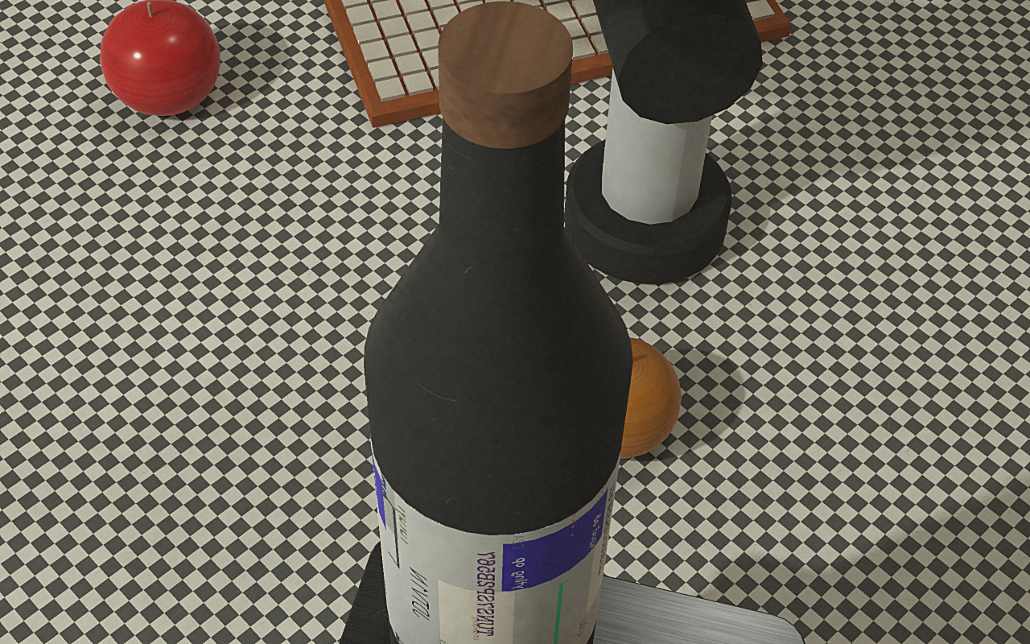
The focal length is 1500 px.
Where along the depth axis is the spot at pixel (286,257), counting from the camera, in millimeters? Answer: Close to 921 mm.
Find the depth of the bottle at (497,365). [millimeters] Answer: Estimated at 386 mm.
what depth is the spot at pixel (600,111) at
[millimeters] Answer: Somewhere near 1004 mm.
